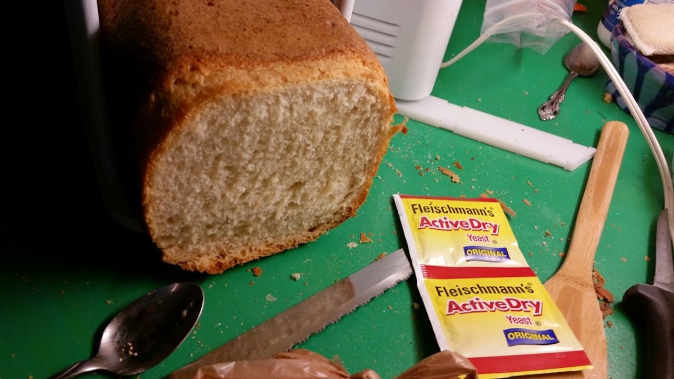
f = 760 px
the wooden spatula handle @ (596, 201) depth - 556 millimetres
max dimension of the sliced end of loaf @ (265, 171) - 155 millimetres
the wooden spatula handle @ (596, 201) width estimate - 20 millimetres
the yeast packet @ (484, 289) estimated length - 142 millimetres
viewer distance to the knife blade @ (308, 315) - 441 millimetres
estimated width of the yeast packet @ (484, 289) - 72 millimetres
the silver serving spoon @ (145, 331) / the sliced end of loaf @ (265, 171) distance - 111 millimetres
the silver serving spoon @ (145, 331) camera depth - 421 millimetres
